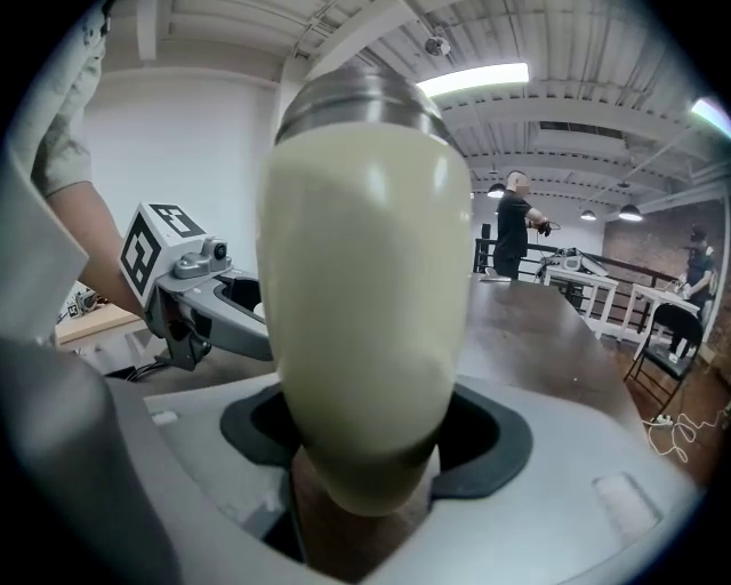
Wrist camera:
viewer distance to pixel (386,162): 0.044 m
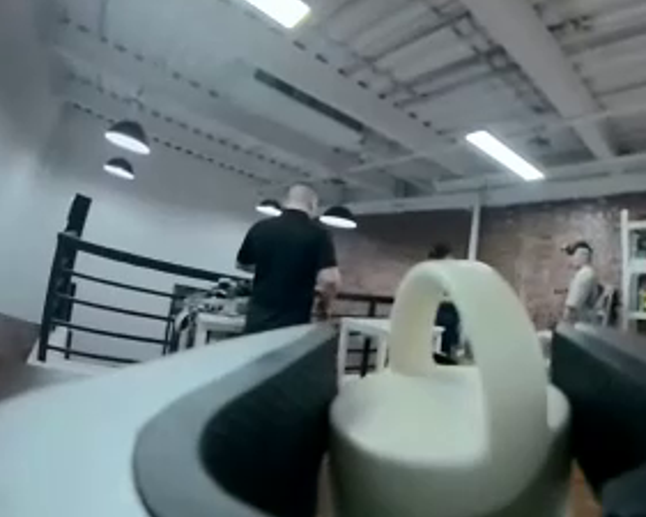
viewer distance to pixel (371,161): 4.634 m
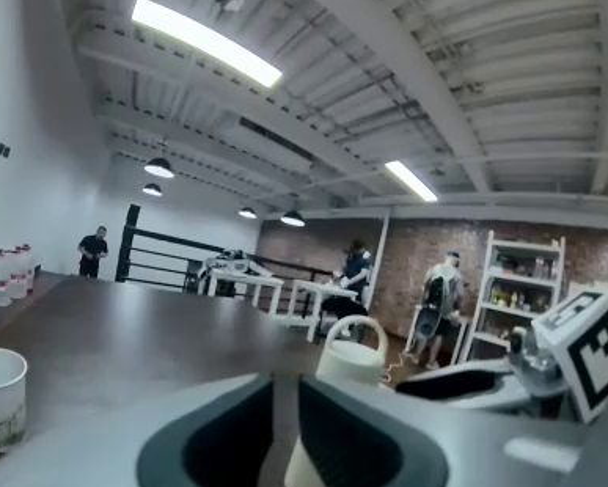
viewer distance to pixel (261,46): 1.964 m
